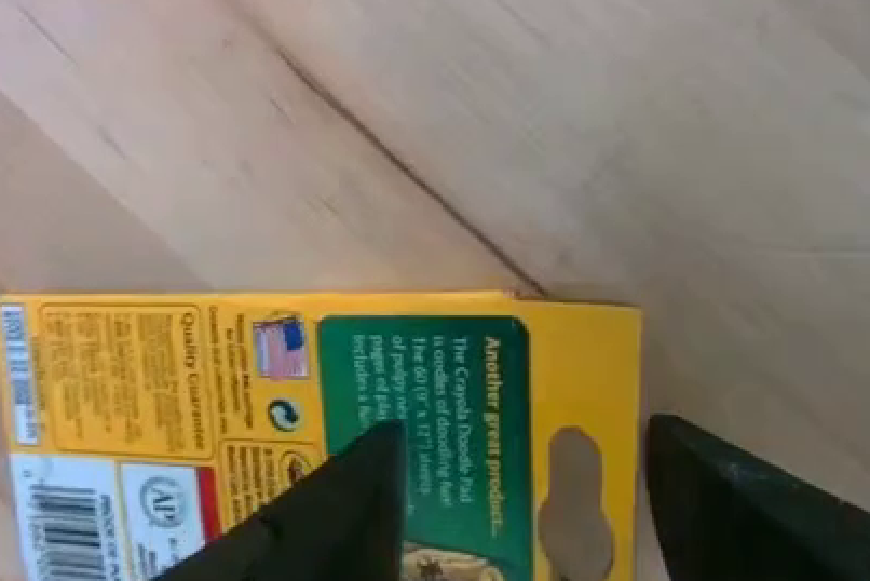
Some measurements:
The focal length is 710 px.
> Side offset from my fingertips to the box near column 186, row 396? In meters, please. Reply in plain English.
Measured left/right from the fingertips, the box near column 186, row 396 sits 0.056 meters left.
